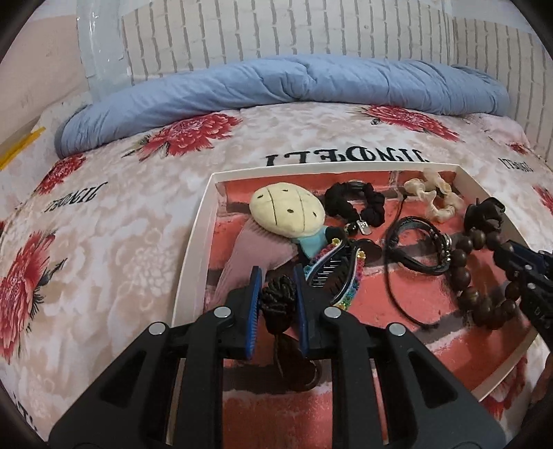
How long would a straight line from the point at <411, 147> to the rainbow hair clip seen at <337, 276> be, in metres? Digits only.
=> 0.324
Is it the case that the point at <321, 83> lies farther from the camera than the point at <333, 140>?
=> Yes
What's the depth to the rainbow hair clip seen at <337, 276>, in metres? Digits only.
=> 0.125
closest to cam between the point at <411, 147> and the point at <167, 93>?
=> point at <411, 147>
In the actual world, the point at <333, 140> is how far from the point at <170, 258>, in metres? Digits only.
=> 0.295
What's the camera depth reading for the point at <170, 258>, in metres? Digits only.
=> 0.171
